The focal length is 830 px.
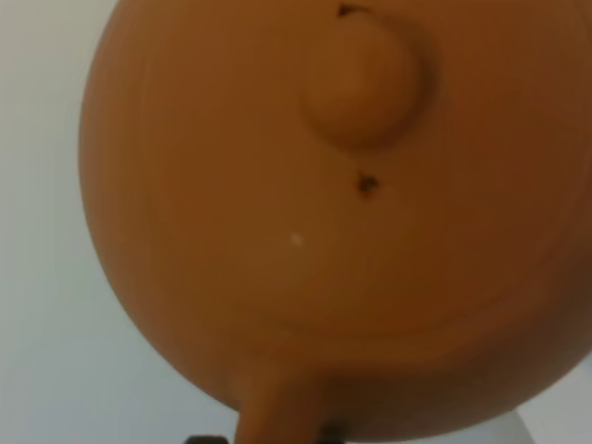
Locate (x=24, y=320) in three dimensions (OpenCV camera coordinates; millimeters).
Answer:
(-91, 33, 275)

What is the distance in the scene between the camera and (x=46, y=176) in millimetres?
271

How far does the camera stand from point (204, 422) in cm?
28.7

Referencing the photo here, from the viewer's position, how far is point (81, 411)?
11.10 inches

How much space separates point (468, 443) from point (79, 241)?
16.5 cm

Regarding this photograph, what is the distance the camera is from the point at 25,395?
27.8 centimetres

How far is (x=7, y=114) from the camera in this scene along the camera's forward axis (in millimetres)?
266

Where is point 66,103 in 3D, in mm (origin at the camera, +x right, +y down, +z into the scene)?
(-74, -38, 269)

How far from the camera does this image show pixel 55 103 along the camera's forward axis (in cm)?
26.8

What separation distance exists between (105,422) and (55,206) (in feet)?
0.250

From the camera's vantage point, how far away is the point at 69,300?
0.907 feet

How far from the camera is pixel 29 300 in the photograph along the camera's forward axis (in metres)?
0.274

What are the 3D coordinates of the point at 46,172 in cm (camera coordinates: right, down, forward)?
(-8.2, -1.6, 27.1)

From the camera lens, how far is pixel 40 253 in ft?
0.896
